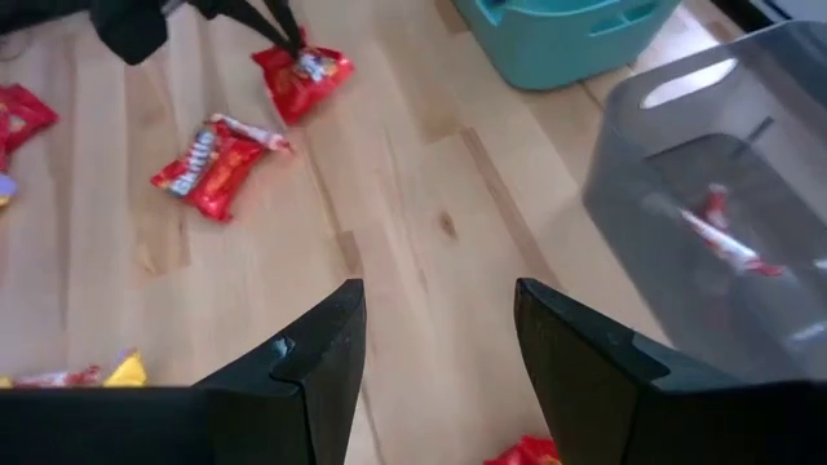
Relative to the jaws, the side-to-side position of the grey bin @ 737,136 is 20.9 cm to the right.
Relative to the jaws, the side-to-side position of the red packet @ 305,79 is 9.1 cm to the left.
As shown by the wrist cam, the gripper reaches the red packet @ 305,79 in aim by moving up.
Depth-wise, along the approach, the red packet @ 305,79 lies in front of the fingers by 24.4 cm.
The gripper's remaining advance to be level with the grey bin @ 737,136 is 19.0 cm.
